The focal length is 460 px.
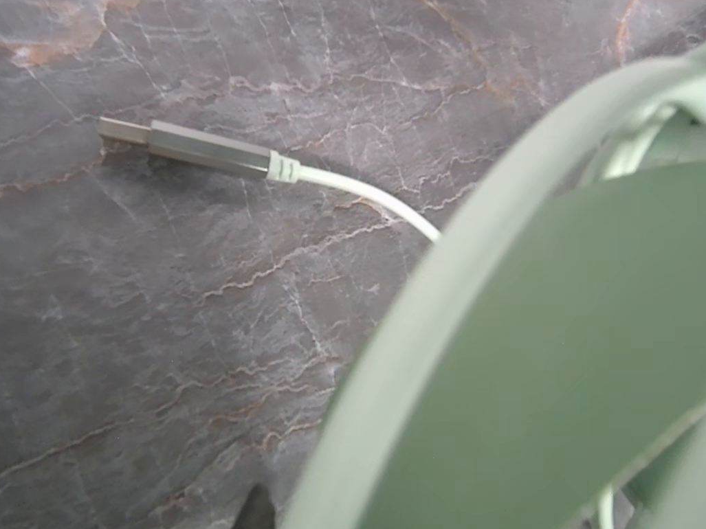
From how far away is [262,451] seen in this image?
129 millimetres

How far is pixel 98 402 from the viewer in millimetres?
112

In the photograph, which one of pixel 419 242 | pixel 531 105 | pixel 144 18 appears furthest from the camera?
pixel 531 105

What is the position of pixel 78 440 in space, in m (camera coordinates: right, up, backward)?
(-0.067, -0.040, -0.109)

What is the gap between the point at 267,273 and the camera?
0.139 meters

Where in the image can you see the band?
(555,364)

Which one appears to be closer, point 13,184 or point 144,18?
point 13,184

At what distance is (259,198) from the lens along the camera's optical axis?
0.143 meters

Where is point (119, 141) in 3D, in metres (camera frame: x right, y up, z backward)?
(-0.068, 0.033, -0.126)

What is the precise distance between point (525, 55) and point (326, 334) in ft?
0.536

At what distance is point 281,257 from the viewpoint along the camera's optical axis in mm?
143

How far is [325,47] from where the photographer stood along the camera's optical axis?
0.167m

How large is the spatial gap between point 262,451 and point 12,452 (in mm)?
60

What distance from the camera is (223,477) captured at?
123 mm

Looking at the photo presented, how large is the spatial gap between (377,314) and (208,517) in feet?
0.240

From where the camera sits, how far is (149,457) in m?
0.115

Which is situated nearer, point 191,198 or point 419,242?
point 191,198
